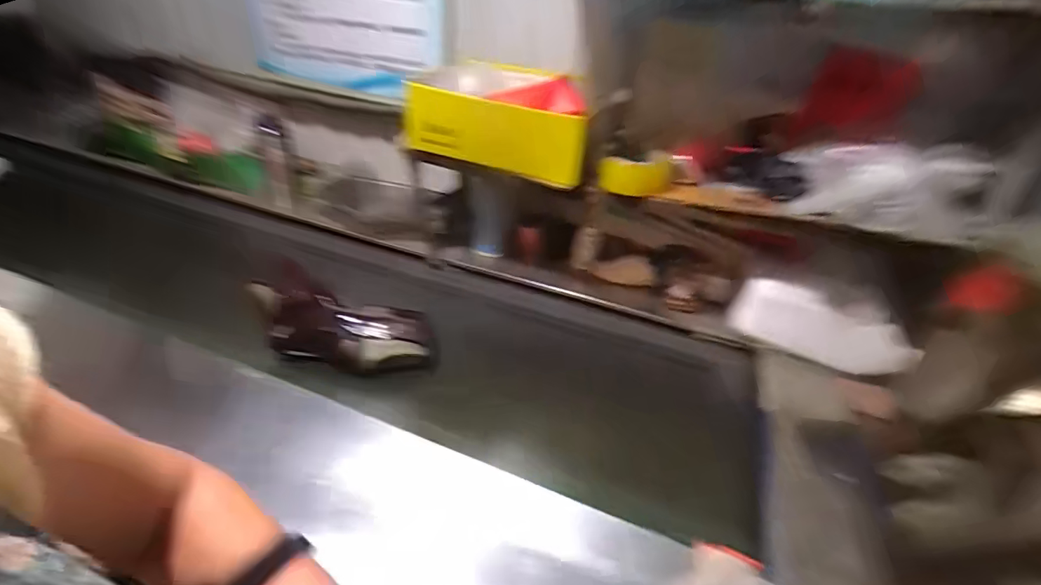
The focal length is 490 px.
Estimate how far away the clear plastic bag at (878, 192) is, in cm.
75.8
